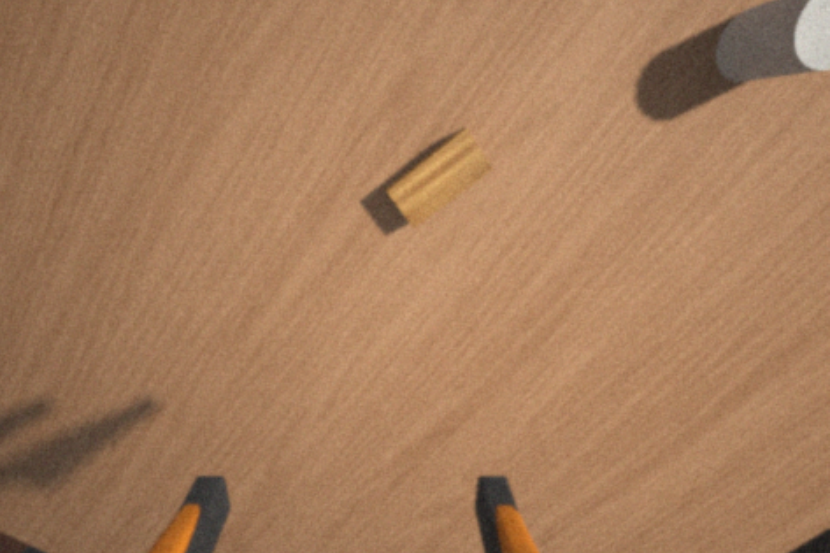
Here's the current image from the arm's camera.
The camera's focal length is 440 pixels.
Ignoring sideways offset, the cylinder is ahead of the fingertips along the approach axis by 17 centimetres.
To line the gripper up with the cylinder, it needs to move 20 centimetres to the right.
Laterally, the block lies away from the gripper tips by 4 centimetres to the right.
The fingertips would draw even with the block after a forward move of 20 centimetres.
In the camera picture, the vertical way to aim at the cylinder is up.
To bring the jaws onto the block vertically in the wrist view, the gripper should travel 6 centimetres up.
To touch point 567,2, the robot must shift its gripper 11 centimetres to the right, 15 centimetres up and 22 centimetres forward.
The distance separating point 330,450 from the fingertips is 28 centimetres.
